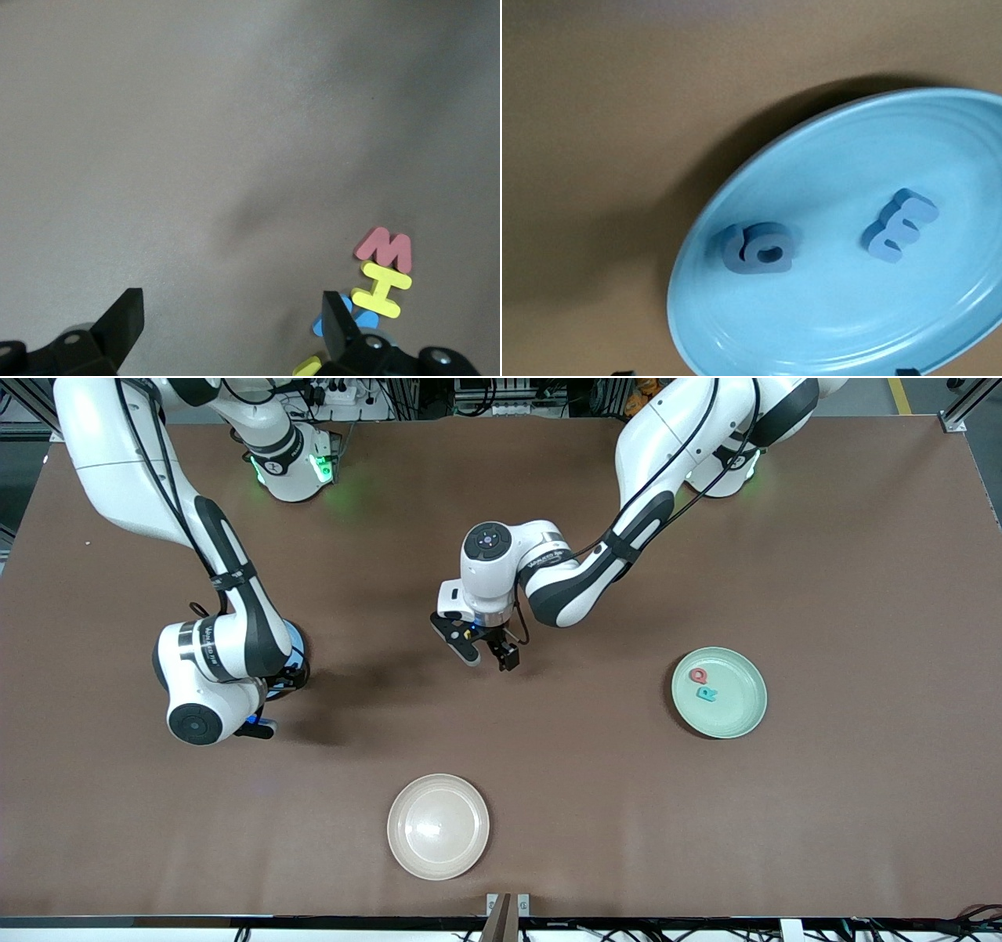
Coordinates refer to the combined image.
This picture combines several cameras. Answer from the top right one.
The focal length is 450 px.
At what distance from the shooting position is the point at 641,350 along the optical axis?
0.775ft

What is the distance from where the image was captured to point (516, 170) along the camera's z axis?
6.67 inches

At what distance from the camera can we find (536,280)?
0.20 m

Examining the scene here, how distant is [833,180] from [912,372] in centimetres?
8.4

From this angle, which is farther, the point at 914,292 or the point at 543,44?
the point at 914,292

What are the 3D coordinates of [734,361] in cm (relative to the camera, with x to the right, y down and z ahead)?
(-0.9, 8.9, 23.0)

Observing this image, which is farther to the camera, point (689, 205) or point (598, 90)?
point (689, 205)

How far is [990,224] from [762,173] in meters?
0.13

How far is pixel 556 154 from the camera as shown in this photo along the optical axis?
6.64 inches

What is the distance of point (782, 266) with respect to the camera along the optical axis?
0.20 meters

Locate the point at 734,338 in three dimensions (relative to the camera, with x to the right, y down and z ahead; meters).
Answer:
(-0.009, 0.076, 0.227)

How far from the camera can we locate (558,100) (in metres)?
0.16

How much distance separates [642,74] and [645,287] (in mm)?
101

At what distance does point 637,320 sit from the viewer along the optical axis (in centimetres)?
22.3

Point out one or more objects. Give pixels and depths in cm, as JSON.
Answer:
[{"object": "blue plate", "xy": [947, 318], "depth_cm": 25.1}]

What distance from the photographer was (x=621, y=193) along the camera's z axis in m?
0.18

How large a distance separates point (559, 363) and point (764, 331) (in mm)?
103

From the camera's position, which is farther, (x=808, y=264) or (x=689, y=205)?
(x=808, y=264)
